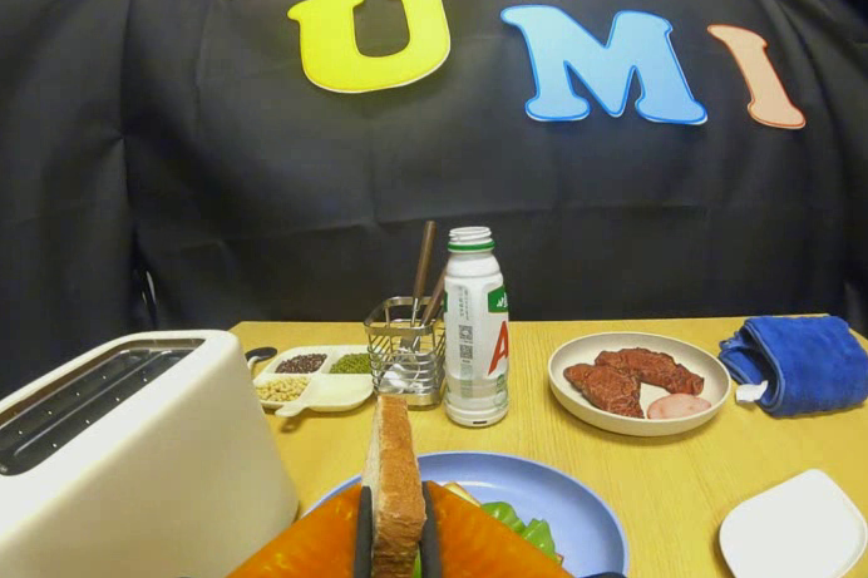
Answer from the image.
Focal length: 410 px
Operator: In the camera's image, would moving the white toaster straight to the left head it toward the white bottle at pixel column 473, row 282?
Robot: no
Operator: A box must be placed so both the white toaster and the white bottle at pixel column 473, row 282 are to its left in the image. Which one should it sit just beside, the white toaster or the white bottle at pixel column 473, row 282?
Robot: the white bottle
Operator: If a radar at the camera scanned the scene, which of the white bottle at pixel column 473, row 282 or the white toaster would give the shorter echo delay?
Robot: the white toaster
Operator: Consider two claims. First: the white toaster is farther from the lens than the white bottle at pixel column 473, row 282. Second: the white bottle at pixel column 473, row 282 is farther from the lens than the white toaster. Which one is wrong, the second claim or the first claim?
Robot: the first claim
